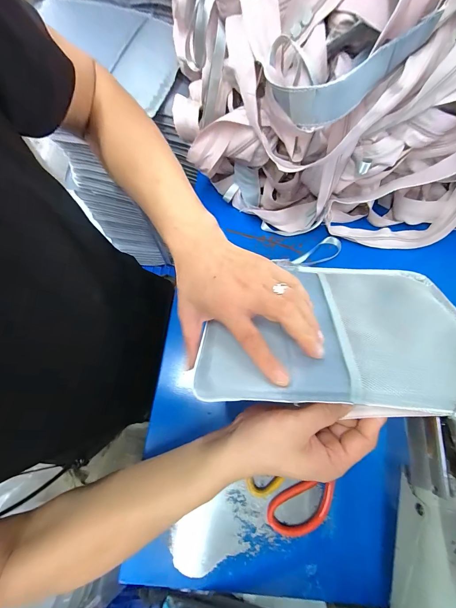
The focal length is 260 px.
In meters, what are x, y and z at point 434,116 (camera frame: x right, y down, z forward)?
(0.251, -0.219, 0.320)

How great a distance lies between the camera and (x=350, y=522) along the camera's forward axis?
27.3cm

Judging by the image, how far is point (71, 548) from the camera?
20.8 cm

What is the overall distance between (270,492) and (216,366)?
0.195 meters

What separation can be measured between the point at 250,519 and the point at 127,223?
749 mm

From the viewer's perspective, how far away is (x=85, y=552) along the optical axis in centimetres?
20.7

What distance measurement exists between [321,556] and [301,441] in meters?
0.195

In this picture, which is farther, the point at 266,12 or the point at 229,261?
the point at 266,12

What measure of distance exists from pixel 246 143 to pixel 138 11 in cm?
43.6

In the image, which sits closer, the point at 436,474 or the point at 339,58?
the point at 436,474

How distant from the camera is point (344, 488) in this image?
299mm

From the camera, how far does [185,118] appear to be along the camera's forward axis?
42.3cm

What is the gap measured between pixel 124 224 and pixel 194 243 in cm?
57.9

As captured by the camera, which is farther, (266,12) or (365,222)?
(365,222)

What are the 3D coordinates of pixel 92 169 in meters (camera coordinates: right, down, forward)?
(-0.272, -0.264, 0.603)

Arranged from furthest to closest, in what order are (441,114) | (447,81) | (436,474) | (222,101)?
(222,101)
(441,114)
(447,81)
(436,474)

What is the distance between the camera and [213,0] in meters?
0.341

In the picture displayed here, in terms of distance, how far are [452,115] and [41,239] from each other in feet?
1.501

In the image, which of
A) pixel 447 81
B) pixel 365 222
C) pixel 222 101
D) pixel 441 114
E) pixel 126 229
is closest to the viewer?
pixel 447 81

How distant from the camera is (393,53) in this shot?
26.6 centimetres

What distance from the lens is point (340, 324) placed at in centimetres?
27.0

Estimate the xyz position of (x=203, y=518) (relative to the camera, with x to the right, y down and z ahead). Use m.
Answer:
(-0.029, 0.267, 0.286)

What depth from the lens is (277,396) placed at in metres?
0.208
